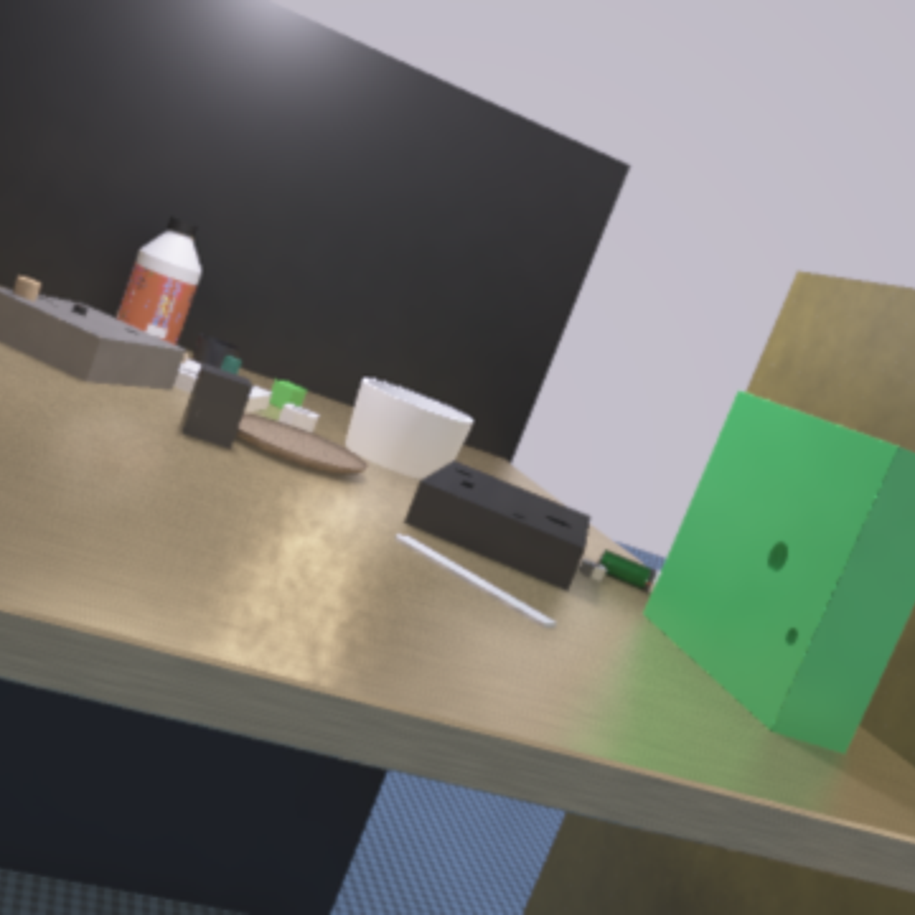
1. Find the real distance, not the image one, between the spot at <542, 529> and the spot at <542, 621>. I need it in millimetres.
141
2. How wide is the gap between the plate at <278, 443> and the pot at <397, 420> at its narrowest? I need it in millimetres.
59
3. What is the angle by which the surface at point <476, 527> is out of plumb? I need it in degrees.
0
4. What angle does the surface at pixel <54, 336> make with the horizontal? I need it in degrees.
89
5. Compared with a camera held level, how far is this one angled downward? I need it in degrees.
7
